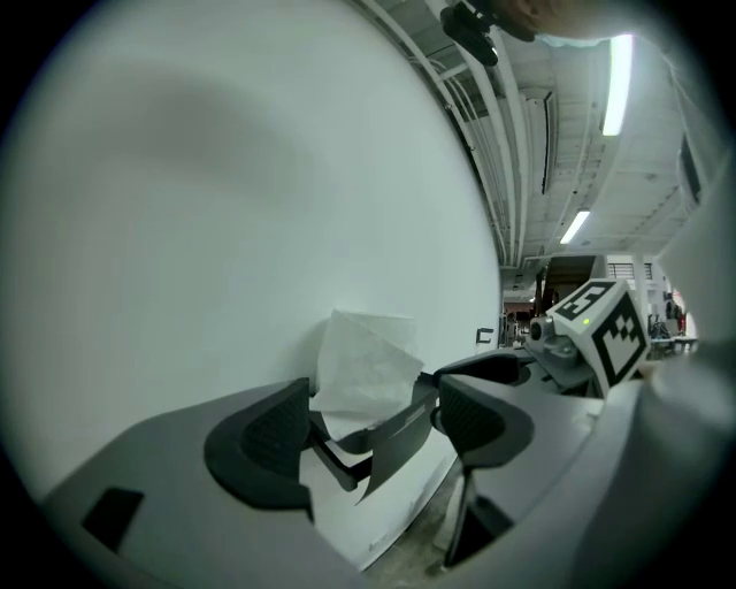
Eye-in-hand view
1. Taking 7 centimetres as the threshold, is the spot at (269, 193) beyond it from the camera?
yes
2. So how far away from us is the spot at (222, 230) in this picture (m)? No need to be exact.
About 0.13 metres.
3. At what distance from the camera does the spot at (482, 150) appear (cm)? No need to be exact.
Roughly 113 centimetres.
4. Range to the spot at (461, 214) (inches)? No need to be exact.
That's 33 inches.
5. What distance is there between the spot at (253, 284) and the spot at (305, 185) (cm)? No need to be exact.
I'd say 14 centimetres.
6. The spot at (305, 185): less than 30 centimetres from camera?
yes
